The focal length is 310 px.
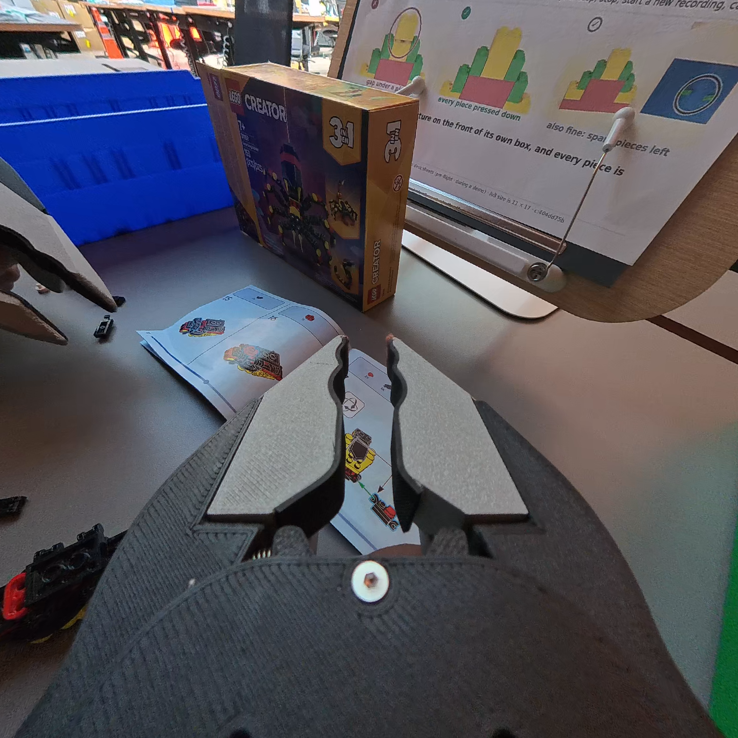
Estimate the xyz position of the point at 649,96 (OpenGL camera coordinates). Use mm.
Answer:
(152, 148, -168)

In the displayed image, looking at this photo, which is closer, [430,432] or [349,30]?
[430,432]

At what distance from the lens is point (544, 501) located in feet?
0.218

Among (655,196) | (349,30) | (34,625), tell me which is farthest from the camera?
(349,30)

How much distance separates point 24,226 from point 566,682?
0.287 metres

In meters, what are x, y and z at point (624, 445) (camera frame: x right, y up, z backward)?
(0.165, -0.049, -0.200)

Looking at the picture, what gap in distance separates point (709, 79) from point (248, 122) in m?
0.281

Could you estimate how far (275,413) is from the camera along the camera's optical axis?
0.090 metres

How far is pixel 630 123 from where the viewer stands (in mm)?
171

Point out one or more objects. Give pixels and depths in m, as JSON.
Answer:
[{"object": "display board", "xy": [559, 120], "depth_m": 0.192}]

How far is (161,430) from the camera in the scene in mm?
192

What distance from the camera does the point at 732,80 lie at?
0.493 ft

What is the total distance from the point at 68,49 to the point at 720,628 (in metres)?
3.478

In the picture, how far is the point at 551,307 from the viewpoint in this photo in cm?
28.4

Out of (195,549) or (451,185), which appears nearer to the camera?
(195,549)

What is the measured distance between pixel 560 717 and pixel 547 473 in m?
0.043

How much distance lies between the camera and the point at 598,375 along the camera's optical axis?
0.237m

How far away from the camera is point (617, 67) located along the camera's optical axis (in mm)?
173
